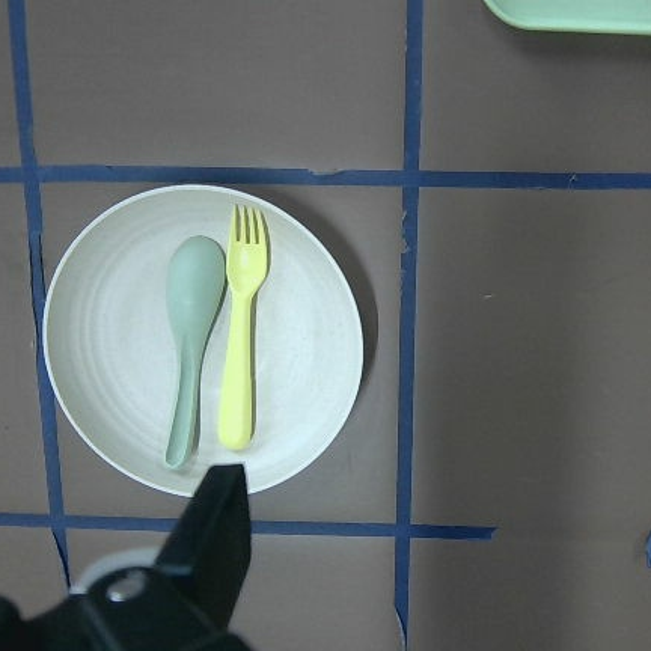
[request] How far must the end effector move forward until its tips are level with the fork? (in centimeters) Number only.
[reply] 27.8
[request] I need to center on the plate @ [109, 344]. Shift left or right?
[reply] left
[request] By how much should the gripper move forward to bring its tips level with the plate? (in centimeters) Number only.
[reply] 28.7
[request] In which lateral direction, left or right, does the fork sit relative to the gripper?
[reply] left
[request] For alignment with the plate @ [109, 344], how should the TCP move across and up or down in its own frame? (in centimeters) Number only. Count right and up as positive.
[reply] -21.0, -4.4
